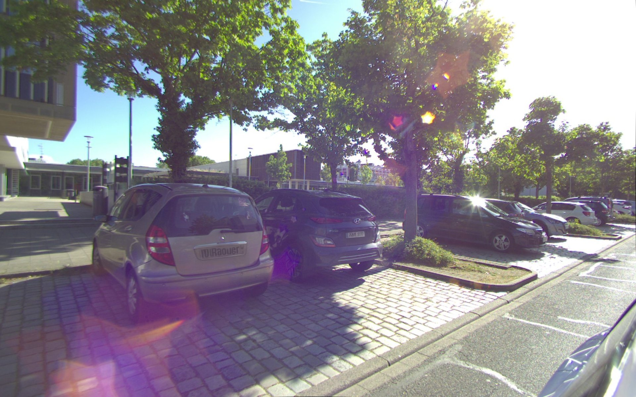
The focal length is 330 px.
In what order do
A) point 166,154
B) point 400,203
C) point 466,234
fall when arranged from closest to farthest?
point 466,234 → point 166,154 → point 400,203

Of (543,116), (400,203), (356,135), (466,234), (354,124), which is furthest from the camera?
(400,203)

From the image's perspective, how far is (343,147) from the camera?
17609 millimetres

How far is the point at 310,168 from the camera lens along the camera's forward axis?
54.9 m

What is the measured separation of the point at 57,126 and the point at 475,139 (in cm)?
3105

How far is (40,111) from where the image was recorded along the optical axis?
16560 millimetres

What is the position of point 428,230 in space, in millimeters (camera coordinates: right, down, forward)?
(3888, 1166, 11169)

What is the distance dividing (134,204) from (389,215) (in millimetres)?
15739

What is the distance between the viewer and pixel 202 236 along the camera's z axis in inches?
150

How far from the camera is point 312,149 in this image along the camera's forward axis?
745 inches

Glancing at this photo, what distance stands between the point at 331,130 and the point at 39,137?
21.4 meters

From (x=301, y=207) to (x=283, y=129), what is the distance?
13335mm

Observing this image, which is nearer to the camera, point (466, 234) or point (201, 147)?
point (466, 234)

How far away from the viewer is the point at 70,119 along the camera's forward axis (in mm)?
17415

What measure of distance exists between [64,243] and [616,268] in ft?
41.4

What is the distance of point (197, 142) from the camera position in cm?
1305

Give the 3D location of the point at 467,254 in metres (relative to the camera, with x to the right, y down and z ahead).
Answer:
(4.03, 1.51, 8.60)

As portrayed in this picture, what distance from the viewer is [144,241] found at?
3.68m

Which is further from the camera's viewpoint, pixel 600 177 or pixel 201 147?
pixel 600 177

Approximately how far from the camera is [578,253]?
915 cm

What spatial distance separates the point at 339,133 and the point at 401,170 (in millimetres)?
6147

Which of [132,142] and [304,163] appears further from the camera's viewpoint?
[304,163]

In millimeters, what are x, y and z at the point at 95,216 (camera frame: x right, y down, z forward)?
(-3417, 331, 5143)
